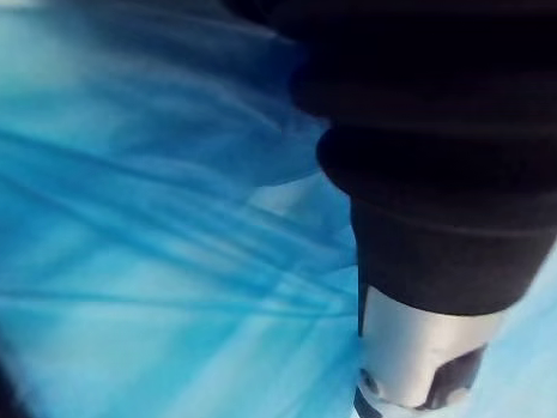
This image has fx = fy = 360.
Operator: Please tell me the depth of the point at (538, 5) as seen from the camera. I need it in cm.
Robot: Roughly 6.3 centimeters from the viewpoint.
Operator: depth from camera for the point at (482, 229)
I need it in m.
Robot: I'd say 0.096 meters.
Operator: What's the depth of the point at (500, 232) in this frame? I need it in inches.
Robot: I'd say 3.9 inches.
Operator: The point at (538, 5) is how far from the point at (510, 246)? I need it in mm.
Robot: ~80 millimeters
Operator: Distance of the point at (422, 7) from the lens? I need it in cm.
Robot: Around 6.7 centimeters.
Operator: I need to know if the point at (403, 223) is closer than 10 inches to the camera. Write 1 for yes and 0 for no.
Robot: 1
